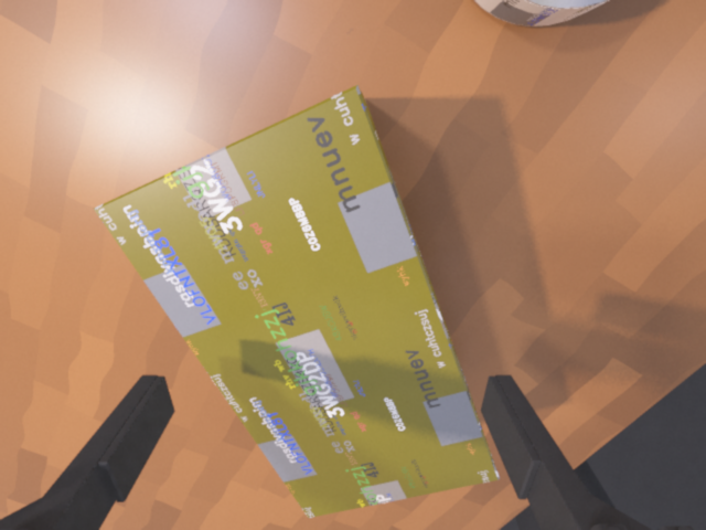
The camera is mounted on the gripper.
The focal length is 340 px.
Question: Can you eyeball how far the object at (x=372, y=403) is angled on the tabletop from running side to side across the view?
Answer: 68 degrees.

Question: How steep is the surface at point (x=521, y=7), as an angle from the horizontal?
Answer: 90 degrees.

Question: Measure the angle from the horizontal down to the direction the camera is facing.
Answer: 67 degrees.

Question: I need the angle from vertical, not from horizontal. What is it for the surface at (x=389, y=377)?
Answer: 90 degrees.

